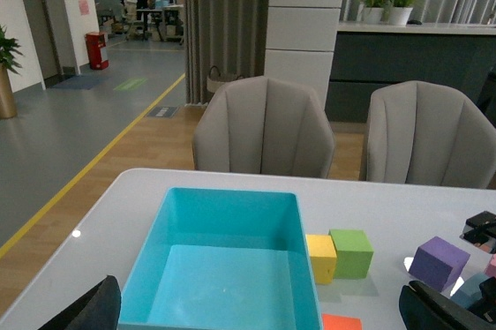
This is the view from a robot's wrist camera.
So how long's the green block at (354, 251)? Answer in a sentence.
Judging from the image, the green block at (354, 251) is about 83mm long.
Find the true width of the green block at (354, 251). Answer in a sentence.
The physical width of the green block at (354, 251) comes out to 57mm.
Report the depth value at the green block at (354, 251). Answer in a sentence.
The range from the camera to the green block at (354, 251) is 565mm.
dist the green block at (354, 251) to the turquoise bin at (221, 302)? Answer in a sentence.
The segment joining the green block at (354, 251) and the turquoise bin at (221, 302) has a length of 229mm.
